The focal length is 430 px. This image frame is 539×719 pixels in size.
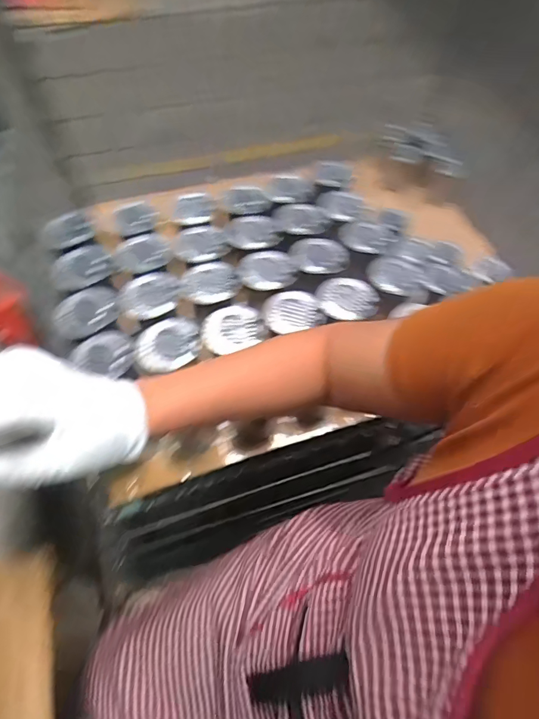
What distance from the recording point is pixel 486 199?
1382 millimetres

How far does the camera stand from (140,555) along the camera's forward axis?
87.6 centimetres

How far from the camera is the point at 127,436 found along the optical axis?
0.316m

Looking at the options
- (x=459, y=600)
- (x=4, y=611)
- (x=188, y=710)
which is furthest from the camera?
(x=188, y=710)

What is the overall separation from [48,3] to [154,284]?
896 millimetres

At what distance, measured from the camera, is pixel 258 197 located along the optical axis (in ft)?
2.675

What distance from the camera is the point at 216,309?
2.313 feet

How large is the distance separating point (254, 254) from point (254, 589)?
1.668 feet

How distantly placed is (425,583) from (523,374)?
0.130 m

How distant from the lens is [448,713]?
190mm

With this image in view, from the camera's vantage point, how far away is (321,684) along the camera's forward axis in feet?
1.140

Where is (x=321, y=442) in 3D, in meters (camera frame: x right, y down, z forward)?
(0.090, 0.146, 0.750)

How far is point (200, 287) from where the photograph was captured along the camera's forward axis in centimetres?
72.2

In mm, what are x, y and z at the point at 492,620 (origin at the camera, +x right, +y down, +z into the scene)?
(110, 128, 211)

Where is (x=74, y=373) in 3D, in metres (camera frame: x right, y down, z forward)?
(-0.151, 0.011, 0.332)

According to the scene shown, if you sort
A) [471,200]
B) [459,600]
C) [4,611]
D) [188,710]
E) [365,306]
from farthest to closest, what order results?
[471,200] → [365,306] → [188,710] → [4,611] → [459,600]

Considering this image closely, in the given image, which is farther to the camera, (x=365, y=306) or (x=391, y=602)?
(x=365, y=306)

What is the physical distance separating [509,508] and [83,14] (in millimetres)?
1402

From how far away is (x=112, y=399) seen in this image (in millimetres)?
328

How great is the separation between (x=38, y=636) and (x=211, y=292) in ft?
1.656

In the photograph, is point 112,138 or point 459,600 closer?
point 459,600

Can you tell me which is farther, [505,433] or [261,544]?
[261,544]

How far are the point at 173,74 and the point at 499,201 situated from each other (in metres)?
1.119
